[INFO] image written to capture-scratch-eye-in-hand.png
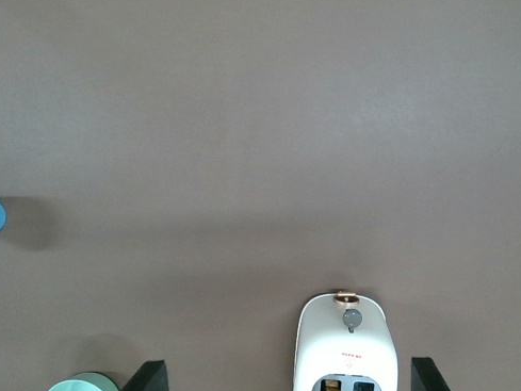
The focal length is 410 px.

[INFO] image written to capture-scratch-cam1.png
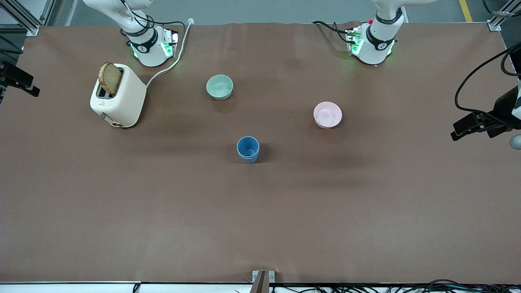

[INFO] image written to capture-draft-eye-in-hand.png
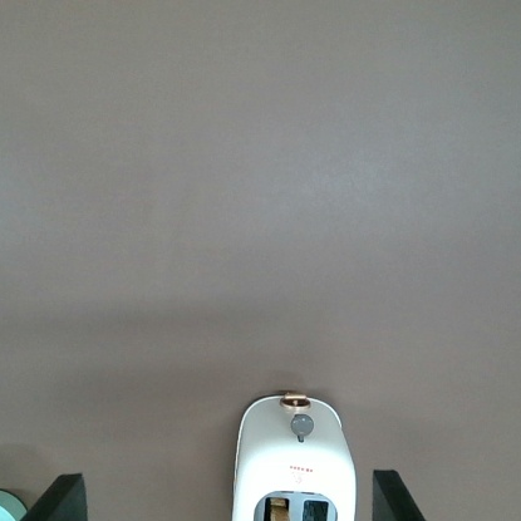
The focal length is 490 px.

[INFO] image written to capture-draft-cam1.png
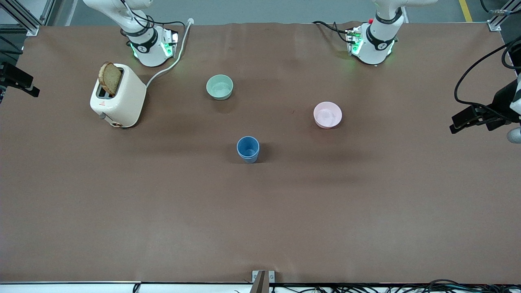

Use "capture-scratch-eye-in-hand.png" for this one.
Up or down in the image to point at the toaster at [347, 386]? Down
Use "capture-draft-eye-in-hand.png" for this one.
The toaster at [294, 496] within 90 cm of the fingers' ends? Yes
